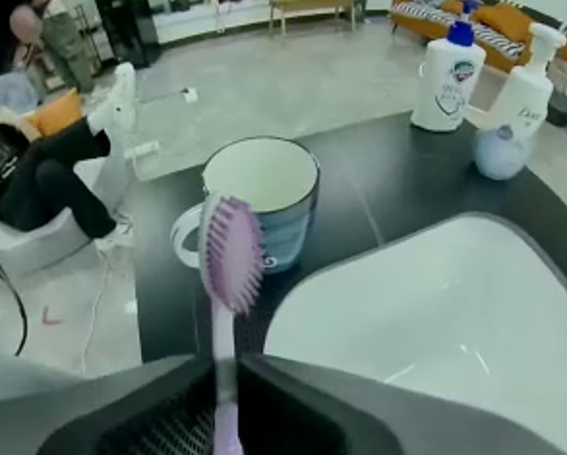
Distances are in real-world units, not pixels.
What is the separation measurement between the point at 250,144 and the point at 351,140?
20.4 cm

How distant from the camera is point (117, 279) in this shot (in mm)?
1124

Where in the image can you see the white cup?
(260, 198)

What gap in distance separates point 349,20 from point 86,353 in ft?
13.55

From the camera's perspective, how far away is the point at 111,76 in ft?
8.77

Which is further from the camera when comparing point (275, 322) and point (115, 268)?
point (115, 268)

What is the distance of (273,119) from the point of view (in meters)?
1.89

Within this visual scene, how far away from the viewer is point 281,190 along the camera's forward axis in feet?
0.57

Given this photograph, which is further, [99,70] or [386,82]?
[99,70]

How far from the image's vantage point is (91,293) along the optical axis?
3.517 ft

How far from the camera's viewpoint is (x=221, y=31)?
3168 mm

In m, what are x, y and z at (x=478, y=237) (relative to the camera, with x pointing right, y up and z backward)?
(0.215, -0.012, -0.303)

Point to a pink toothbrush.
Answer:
[227,289]

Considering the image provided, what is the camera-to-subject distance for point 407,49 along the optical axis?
2723mm

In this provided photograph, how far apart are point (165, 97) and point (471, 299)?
251.9cm

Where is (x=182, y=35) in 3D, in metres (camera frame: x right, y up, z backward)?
(-1.153, 2.352, -3.006)

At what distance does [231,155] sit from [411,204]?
20.5cm

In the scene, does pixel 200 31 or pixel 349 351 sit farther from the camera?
pixel 200 31

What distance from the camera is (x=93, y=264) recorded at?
1.16 meters
